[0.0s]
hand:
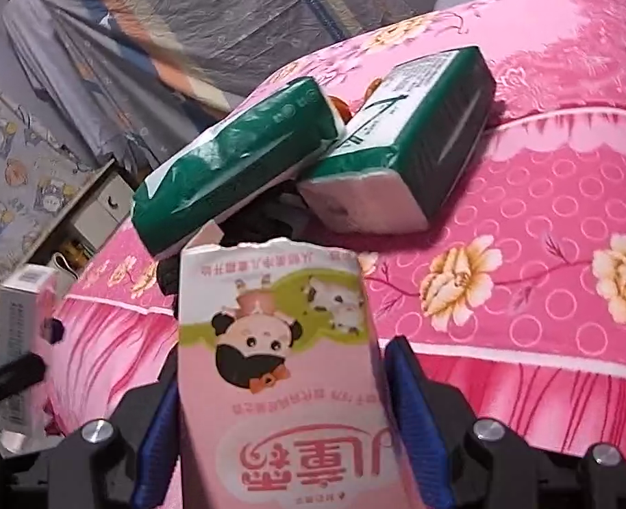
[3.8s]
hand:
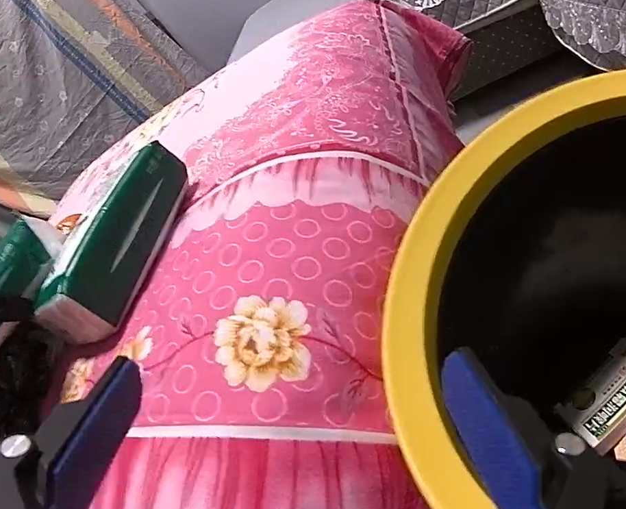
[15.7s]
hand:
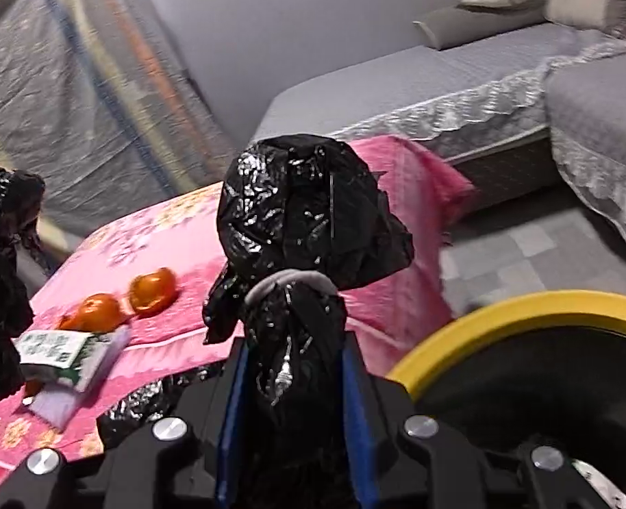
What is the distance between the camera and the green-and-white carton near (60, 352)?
39.2 cm
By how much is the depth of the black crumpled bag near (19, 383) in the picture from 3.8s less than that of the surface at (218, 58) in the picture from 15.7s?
161.8 cm
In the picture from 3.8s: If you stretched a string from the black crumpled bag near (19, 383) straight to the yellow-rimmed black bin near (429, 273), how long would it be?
31.2 cm
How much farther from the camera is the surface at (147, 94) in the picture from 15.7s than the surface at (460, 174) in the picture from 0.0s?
120.9 cm
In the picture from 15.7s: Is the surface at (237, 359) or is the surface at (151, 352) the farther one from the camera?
The surface at (151, 352)
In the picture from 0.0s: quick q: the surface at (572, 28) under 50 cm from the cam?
Yes
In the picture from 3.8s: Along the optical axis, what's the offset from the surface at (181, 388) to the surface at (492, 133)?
3.9 cm
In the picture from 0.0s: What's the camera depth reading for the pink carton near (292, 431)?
9.7 cm
